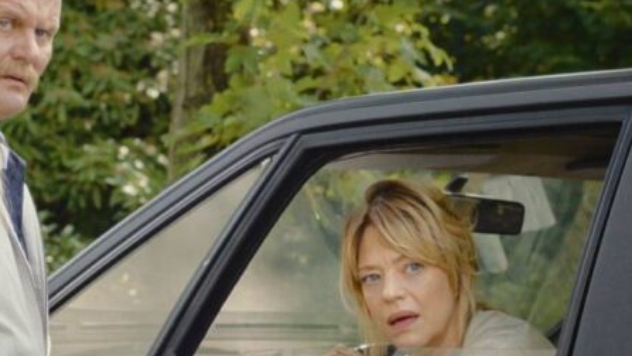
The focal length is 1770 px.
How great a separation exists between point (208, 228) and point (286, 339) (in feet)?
0.79

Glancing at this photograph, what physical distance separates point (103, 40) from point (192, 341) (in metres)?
10.0

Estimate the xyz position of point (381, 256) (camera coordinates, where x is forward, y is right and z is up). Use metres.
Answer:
(3.06, 0.11, -0.14)

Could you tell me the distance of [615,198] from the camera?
2.43 metres

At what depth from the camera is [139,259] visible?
3.20 meters

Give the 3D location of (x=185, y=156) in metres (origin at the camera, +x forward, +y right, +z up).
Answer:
(8.02, -0.59, 0.10)

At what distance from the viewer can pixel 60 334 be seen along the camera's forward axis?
3357 millimetres

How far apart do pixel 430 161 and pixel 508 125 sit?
30cm

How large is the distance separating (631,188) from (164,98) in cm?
1080

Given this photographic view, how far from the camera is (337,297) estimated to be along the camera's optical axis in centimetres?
310

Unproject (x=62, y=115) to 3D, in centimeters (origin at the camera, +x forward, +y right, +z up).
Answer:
(1262, -180, 45)

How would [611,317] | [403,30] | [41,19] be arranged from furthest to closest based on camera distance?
[403,30], [41,19], [611,317]

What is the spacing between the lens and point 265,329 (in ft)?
10.1

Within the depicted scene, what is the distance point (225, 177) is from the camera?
121 inches

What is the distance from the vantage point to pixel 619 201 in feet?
7.95

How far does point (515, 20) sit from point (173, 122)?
470 cm

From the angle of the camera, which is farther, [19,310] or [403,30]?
[403,30]

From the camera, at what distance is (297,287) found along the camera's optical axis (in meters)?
3.09

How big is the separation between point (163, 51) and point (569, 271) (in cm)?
1030

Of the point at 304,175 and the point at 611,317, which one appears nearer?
the point at 611,317

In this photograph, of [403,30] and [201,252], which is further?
[403,30]

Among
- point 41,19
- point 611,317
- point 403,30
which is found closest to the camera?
point 611,317

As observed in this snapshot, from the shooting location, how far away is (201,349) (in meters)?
3.03
